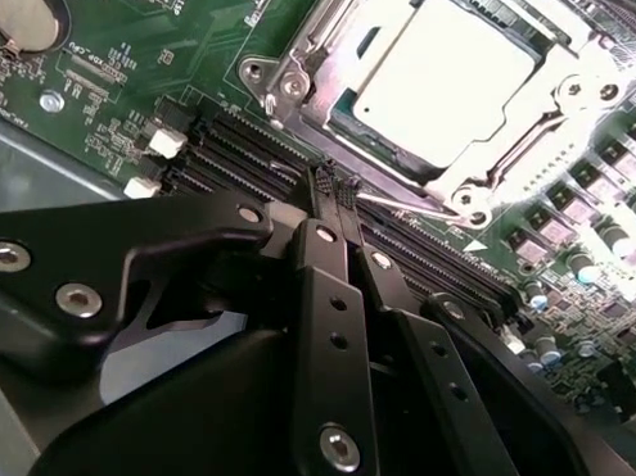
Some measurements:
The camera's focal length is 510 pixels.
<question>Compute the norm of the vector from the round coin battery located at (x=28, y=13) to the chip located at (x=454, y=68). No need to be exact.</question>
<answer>13 centimetres</answer>
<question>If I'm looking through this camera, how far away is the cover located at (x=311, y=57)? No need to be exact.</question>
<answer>15 centimetres</answer>
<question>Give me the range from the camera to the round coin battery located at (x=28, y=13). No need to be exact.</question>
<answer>14 centimetres</answer>
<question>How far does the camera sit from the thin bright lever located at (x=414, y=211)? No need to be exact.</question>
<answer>19 centimetres</answer>
